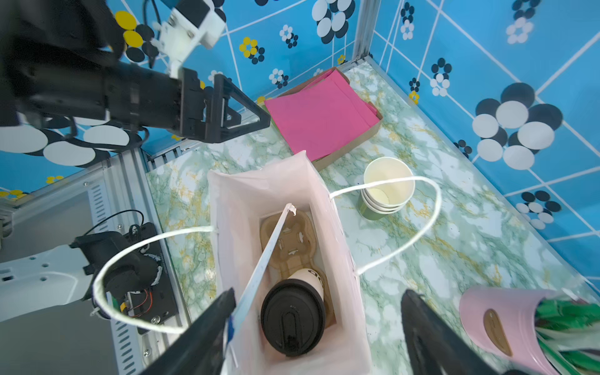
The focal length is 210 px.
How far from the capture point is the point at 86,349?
1.256 feet

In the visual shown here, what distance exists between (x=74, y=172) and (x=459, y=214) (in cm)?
92.7

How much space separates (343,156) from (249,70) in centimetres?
34.1

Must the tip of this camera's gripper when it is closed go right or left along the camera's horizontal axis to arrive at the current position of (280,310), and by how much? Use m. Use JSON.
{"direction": "left", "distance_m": 0.040}

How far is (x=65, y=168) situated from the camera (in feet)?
1.618

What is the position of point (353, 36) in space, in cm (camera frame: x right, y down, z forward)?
(13.5, -44.5, 67.9)

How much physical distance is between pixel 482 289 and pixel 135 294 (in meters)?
0.662

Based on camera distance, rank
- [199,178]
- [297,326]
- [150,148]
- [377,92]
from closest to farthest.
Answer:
[297,326]
[199,178]
[150,148]
[377,92]

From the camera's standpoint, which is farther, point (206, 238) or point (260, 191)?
point (206, 238)

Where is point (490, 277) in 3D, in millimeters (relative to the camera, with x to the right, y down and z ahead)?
(372, 184, 438)

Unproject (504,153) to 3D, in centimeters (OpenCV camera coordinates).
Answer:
(44.8, -6.5, 48.7)

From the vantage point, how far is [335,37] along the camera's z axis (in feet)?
2.117

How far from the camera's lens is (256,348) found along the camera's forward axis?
245 mm

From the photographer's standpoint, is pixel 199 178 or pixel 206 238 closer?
pixel 206 238

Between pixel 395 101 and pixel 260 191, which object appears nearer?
pixel 260 191

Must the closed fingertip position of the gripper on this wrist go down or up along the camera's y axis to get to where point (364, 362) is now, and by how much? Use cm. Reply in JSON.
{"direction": "down", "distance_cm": 9.0}

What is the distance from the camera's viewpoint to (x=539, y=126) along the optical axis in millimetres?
411

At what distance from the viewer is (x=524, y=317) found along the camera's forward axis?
28.1 cm

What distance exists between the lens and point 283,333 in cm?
26.4

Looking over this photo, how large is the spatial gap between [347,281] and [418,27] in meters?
0.608

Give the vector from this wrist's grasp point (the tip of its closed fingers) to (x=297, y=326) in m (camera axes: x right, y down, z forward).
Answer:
(-0.019, 0.119, 0.171)

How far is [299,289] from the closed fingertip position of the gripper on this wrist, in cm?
20.6

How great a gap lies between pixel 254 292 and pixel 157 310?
408mm

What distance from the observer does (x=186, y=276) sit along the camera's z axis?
0.430 meters

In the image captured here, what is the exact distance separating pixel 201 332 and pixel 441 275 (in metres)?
0.495

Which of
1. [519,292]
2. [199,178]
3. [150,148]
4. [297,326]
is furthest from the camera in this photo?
[150,148]

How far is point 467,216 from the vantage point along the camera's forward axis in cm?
48.8
